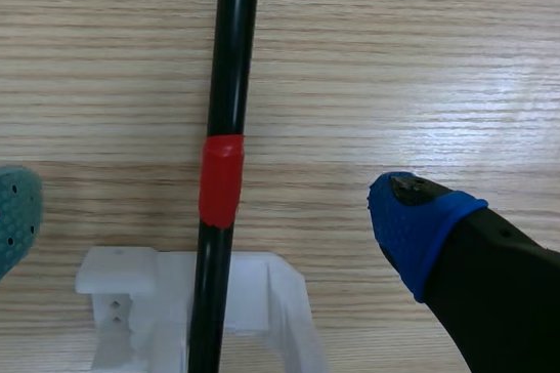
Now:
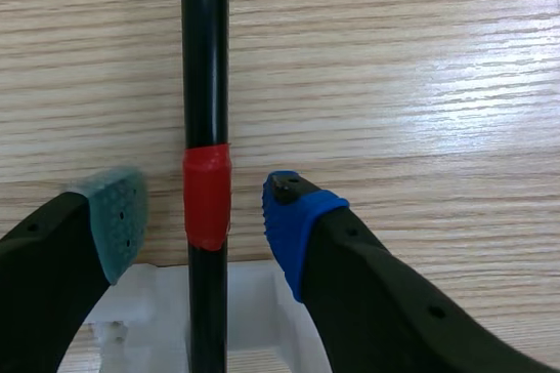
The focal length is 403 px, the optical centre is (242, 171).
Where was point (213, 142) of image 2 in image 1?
[232, 133]
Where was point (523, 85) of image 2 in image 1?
[489, 112]
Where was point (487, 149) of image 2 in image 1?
[458, 164]
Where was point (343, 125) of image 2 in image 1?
[338, 133]
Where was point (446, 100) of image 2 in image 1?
[426, 119]
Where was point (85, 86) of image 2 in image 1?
[118, 79]
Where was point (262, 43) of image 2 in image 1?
[275, 56]
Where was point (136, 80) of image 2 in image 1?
[164, 78]
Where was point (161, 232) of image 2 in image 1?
[168, 218]
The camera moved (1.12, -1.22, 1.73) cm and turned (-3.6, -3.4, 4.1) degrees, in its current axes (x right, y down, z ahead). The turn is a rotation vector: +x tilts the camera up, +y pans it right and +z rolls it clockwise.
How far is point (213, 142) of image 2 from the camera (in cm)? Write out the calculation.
Same point in image 1: (232, 133)
Lens distortion: small
With the camera's turn undone = (232, 133) rotated by (3.6, 3.4, -4.1) degrees = (252, 107)
Parallax in x = 252 - 213 = 39 px
Pixels from centre = 252 - 242 = 10 px
Depth = (focal length · move right - pixels from centre · move ahead) / parallax = (403 · 1.12 - 10 · 1.73) / 39 = (451.36 - 17.3) / 39 = 434.06 / 39 = 11.1 cm
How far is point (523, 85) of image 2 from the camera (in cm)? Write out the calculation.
Same point in image 1: (489, 112)
Lens distortion: too large to triangulate
Depth ≈ 13.6 cm
